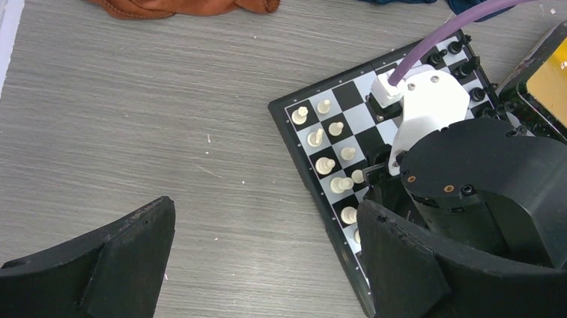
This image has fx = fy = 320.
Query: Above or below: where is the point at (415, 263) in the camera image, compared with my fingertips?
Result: Below
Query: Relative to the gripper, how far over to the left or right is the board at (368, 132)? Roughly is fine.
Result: 12 cm to the right
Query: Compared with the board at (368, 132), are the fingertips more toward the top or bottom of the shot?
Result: Bottom
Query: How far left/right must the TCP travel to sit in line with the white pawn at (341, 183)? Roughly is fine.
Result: 9 cm to the right
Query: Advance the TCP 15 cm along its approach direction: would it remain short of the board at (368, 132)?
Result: Yes
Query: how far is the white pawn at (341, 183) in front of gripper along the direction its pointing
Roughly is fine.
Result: 15 cm
